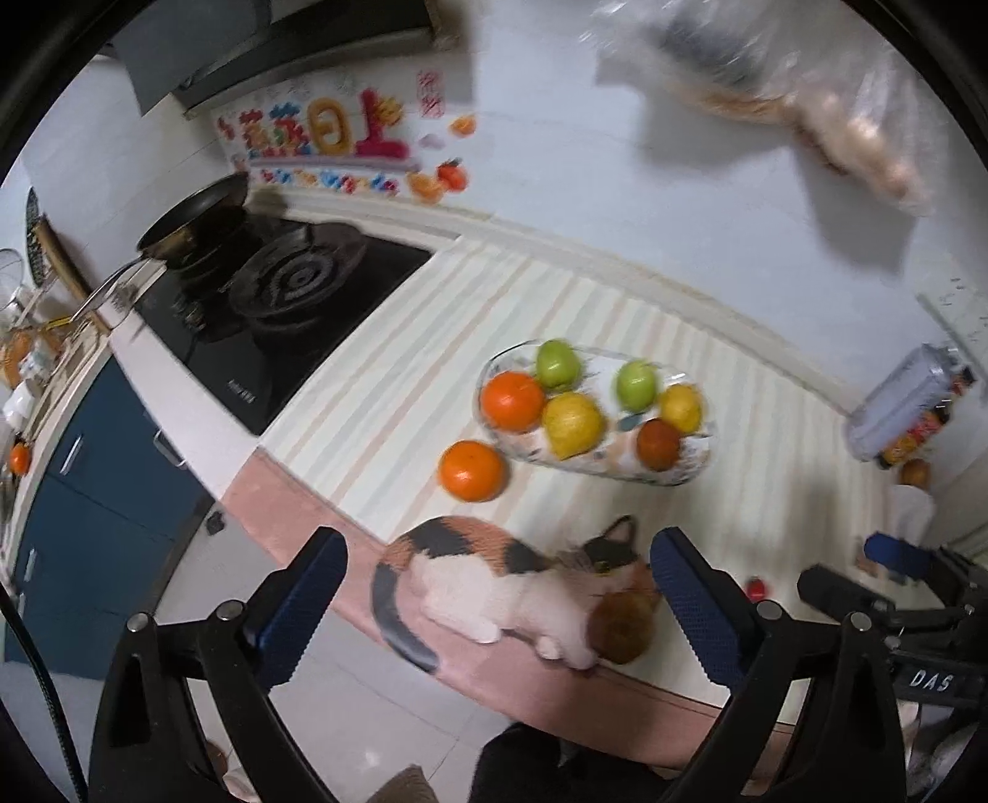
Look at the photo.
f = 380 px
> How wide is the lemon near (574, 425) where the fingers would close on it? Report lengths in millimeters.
57 millimeters
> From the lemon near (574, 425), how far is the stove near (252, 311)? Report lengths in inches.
19.1 inches
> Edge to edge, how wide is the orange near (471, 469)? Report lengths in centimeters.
6.3 centimeters
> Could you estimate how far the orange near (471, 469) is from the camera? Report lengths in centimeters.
34.2 centimeters
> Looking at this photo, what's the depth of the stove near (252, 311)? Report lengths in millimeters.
468 millimeters
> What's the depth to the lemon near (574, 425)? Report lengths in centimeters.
35.0 centimeters
